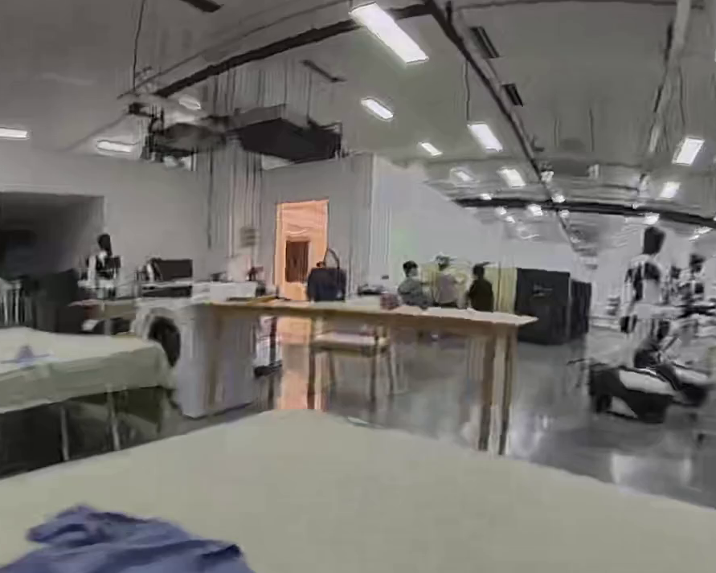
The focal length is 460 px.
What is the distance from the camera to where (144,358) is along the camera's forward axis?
1.816 metres

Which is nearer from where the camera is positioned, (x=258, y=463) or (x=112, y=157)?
(x=258, y=463)

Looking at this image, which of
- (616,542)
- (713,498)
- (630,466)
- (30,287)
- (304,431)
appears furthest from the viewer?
(30,287)

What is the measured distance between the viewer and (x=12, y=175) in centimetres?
532.7

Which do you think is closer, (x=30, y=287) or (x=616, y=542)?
(x=616, y=542)

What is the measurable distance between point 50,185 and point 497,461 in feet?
23.478

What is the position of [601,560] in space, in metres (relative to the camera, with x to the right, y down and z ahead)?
(0.388, 0.387, 0.546)

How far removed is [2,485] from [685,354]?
5188 mm

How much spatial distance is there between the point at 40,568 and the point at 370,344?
108.67 inches

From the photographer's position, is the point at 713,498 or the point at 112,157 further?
the point at 112,157

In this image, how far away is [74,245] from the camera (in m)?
6.368

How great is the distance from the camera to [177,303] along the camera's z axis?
2.581 metres

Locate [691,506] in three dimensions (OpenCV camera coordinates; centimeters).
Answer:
(73.8, 41.0, 73.7)

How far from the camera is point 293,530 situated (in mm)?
614

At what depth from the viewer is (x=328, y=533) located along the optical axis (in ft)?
2.021

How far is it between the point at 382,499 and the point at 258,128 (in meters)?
6.704

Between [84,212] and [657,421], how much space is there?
310.60 inches

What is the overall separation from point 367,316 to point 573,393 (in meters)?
3.050

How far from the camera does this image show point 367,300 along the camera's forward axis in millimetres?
2350

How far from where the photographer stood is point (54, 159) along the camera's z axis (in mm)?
5855

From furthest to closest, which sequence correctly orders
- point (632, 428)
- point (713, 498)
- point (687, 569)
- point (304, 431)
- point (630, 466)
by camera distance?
point (632, 428) > point (630, 466) > point (713, 498) > point (304, 431) > point (687, 569)

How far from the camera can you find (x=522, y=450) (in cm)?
239.3

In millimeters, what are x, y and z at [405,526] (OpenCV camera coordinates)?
(82, 373, 647)
